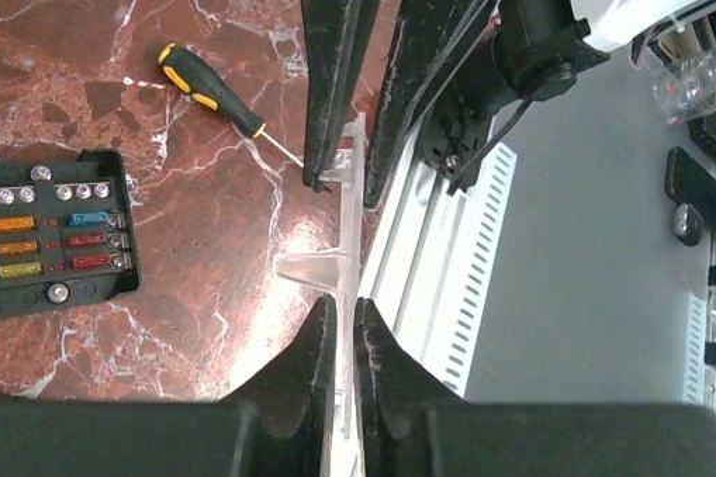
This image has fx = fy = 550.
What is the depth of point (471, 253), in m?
0.498
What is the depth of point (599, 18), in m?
0.365
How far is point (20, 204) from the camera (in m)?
0.298
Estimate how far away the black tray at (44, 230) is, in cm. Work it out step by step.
Physical span ~ 8.3 cm
Opposite edges: (35, 164), (57, 307)
Span in pixels = sqrt((57 - 35)**2 + (307 - 164)**2) = 145 px
Depth = focal length * physical span / span in pixels = 550 * 8.3 / 145 = 31.5 cm
